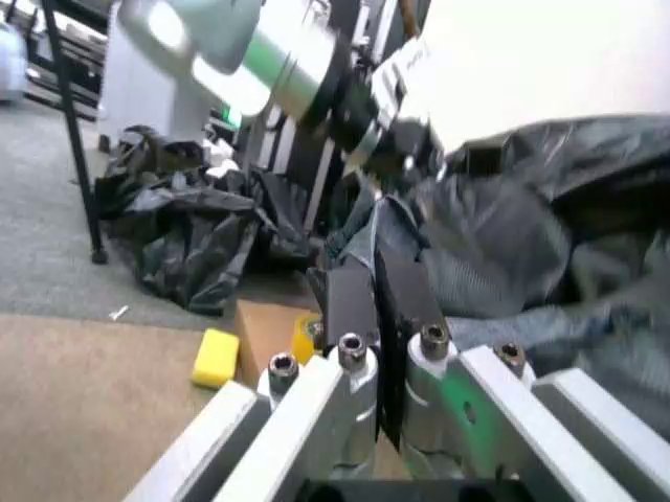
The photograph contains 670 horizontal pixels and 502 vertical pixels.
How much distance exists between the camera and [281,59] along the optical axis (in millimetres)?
246

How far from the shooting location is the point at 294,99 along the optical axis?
0.852ft

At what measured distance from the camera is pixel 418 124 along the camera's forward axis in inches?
11.29

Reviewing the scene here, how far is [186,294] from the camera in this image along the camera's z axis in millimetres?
734

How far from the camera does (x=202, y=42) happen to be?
0.232 meters

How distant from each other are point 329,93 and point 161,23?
0.120 metres

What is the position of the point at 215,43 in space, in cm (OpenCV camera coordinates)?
(-8.0, -10.9, 23.4)

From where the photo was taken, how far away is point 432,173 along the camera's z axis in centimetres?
29.6

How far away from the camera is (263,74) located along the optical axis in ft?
0.815

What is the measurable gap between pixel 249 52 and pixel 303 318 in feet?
1.836

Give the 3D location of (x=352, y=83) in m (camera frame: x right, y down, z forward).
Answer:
(0.016, -0.101, 0.268)

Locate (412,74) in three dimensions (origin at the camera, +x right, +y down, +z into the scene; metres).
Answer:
(0.073, -0.120, 0.304)

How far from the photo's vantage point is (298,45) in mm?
247

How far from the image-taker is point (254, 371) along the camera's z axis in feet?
1.899
